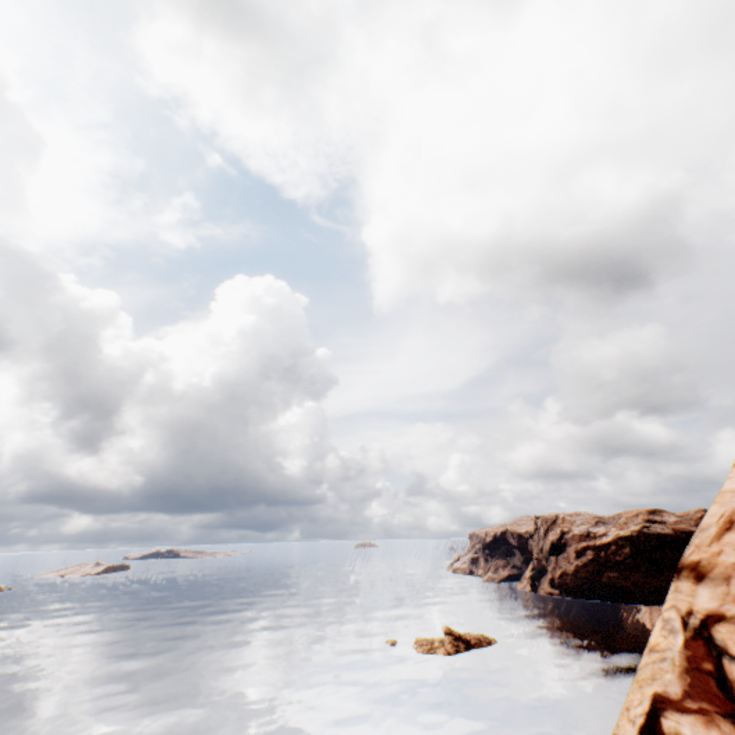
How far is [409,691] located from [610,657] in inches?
925

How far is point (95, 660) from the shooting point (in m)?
53.9

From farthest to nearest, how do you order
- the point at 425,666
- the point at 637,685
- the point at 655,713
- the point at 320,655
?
the point at 320,655, the point at 425,666, the point at 637,685, the point at 655,713

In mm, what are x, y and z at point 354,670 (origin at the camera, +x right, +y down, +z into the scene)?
(-1099, 31720, 46119)

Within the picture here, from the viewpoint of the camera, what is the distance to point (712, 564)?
102 feet

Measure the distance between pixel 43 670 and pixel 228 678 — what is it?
22723 millimetres

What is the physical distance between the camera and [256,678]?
4492cm

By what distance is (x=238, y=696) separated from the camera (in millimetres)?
40241

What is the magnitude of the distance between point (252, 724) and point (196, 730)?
4056 millimetres

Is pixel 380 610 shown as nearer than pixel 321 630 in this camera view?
No

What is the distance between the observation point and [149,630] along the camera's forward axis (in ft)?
227

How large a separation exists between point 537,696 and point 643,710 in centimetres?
1410

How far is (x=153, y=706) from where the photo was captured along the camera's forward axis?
38.9m

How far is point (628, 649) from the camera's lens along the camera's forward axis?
48.7 m

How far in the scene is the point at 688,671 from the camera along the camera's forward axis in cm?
2671

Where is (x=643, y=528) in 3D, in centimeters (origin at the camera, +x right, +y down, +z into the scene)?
(4585, 2680, 7069)

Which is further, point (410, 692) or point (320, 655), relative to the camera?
point (320, 655)

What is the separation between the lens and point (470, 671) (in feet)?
144

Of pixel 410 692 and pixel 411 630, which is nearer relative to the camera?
pixel 410 692

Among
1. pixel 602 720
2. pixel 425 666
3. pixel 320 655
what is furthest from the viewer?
pixel 320 655

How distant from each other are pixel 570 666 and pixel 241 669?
114ft

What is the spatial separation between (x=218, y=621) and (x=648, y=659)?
6557cm

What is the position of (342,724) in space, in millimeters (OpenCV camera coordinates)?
(-1753, 27264, 33654)
